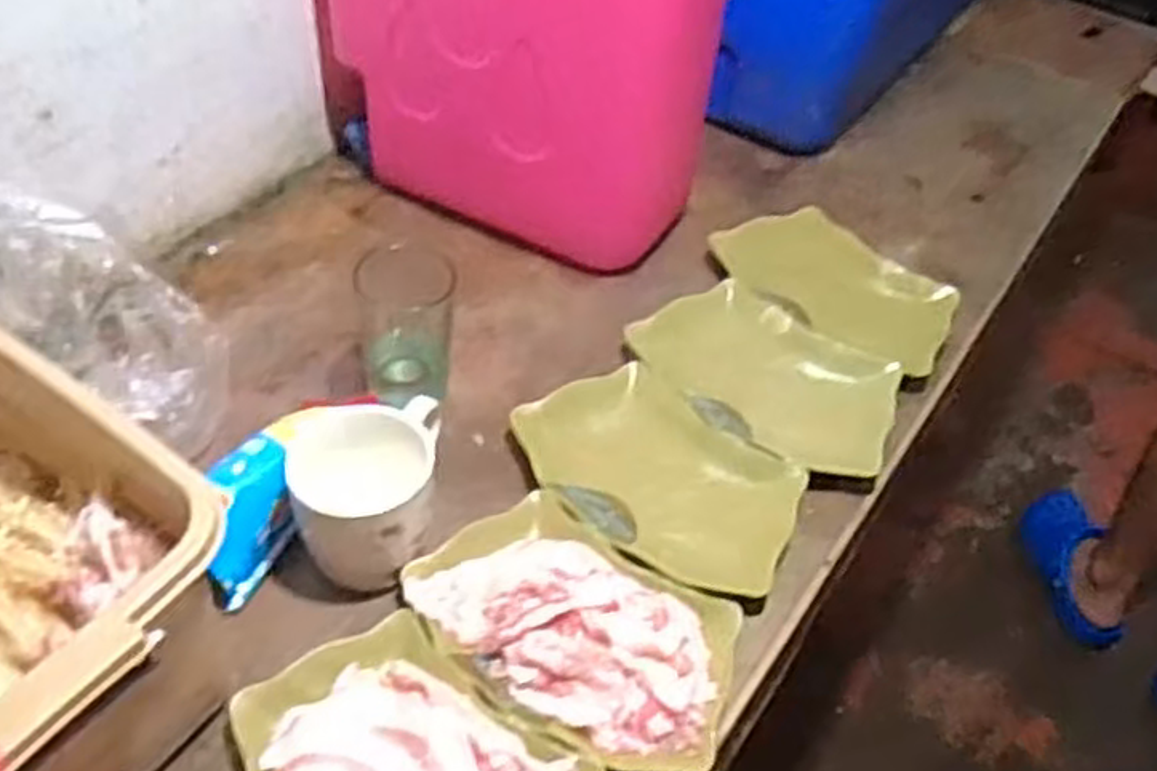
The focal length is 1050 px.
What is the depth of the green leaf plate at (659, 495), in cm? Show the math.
Opposite edges: (514, 410), (774, 580)
Actual size ≈ 23.1 cm
Apparent size = √((774 − 514)² + (580 − 410)²) = 311 px
Distance = focal length × actual size ÷ apparent size = 1050 × 23.1 ÷ 311 = 78.0 cm
